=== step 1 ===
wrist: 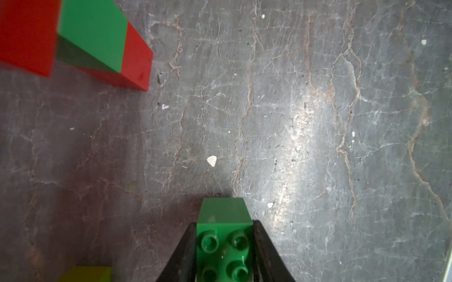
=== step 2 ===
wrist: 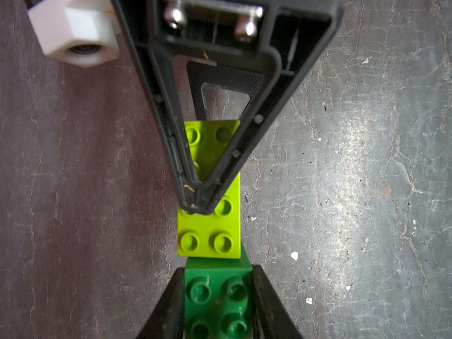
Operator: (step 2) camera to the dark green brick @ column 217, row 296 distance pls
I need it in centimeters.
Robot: Looks like 8.5 cm.
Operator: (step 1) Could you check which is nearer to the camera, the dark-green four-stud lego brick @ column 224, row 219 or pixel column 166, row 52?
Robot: I'd say the dark-green four-stud lego brick @ column 224, row 219.
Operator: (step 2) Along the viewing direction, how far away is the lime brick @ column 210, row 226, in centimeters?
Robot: 9.4 cm from the camera.
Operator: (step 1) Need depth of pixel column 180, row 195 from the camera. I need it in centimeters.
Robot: Estimated at 13.8 cm.
